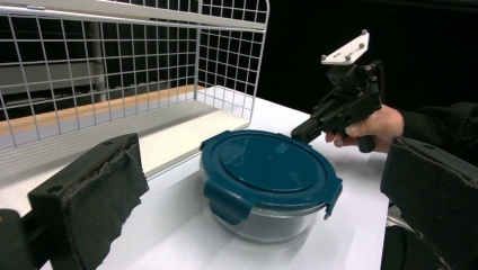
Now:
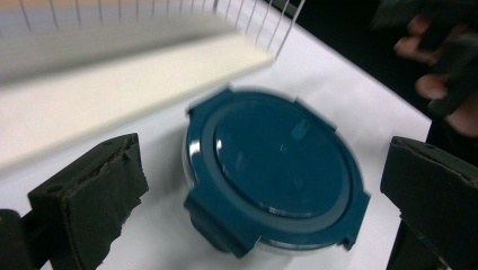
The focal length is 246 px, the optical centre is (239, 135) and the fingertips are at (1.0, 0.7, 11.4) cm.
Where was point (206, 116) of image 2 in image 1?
[214, 146]
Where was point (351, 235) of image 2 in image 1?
[330, 200]
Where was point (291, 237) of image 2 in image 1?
[284, 201]
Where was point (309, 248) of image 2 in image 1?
[298, 206]
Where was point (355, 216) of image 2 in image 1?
[331, 189]
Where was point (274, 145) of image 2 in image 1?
[265, 157]
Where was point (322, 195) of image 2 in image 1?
[304, 179]
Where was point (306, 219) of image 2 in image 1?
[294, 193]
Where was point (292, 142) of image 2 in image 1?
[277, 154]
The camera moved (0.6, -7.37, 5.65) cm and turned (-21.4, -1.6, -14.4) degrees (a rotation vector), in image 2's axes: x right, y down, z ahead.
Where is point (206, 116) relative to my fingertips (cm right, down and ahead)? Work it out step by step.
In image 1: (214, 146)
Lens distortion: small
Corrected for the turn = (214, 146) rotated by (21.4, 1.6, 14.4) degrees = (230, 46)
Parallax in y = 46 - 116 = -70 px
Pixels from centre = 46 - 135 = -89 px
Depth = (focal length * move down - pixels from centre * move ahead) / parallax = (246 * (-7.37) - (-89) * 5.65) / (-70) = (-1813.02 - (-502.85)) / (-70) = -1310.17 / (-70) = 18.7 cm
Right of the camera = (x - centre x) * depth / focal length = (206 - 239) * 18.7 / 246 = -2.5 cm
Down from the camera = (y - centre y) * depth / focal length = (116 - 135) * 18.7 / 246 = -1.4 cm
Offset = (right, down, depth) - fingertips = (-2.5, -1.4, 18.7) - (1.0, 0.7, 11.4) = (-3.5, -2.1, 7.3) cm
Between the fingers? no
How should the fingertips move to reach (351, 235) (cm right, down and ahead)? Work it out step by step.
In image 1: (330, 200)
Lens distortion: small
Corrected for the turn = (330, 200) rotated by (21.4, 1.6, 14.4) degrees = (327, 128)
Parallax in y = 128 - 235 = -107 px
Pixels from centre = 128 - 135 = -7 px
Depth = (focal length * move down - pixels from centre * move ahead) / parallax = (246 * (-7.37) - (-7) * 5.65) / (-107) = (-1813.02 - (-39.55)) / (-107) = -1773.47 / (-107) = 16.6 cm
Right of the camera = (x - centre x) * depth / focal length = (351 - 239) * 16.6 / 246 = 7.6 cm
Down from the camera = (y - centre y) * depth / focal length = (235 - 135) * 16.6 / 246 = 6.7 cm
Offset = (right, down, depth) - fingertips = (7.6, 6.7, 16.6) - (1.0, 0.7, 11.4) = (6.6, 6.0, 5.2) cm
Between the fingers? no
